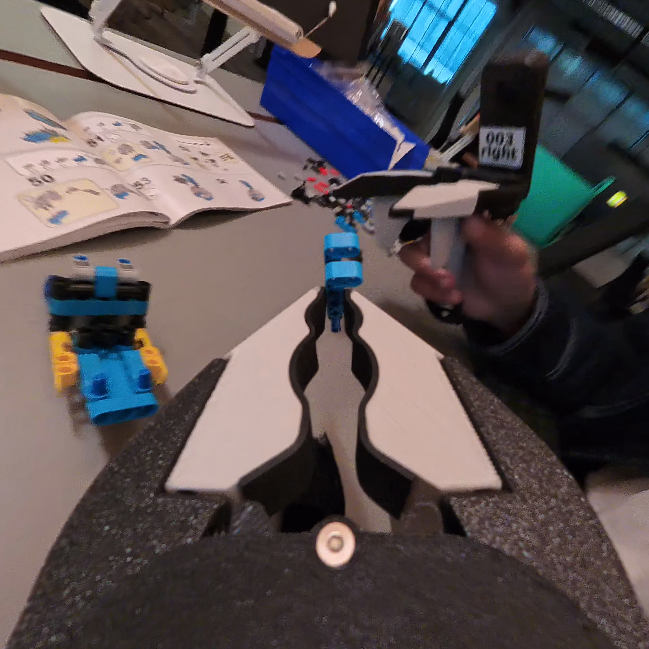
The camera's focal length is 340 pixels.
As far as I can tell, the point at [605, 574] is 5 cm from the camera.
The Euclidean distance from the point at [285, 320] to the point at [605, 574] measures 9 cm.
Measured point to point, the point at [289, 73] and the point at [301, 206] are 32 cm apart.
The depth at the point at [279, 191] is 42 cm.
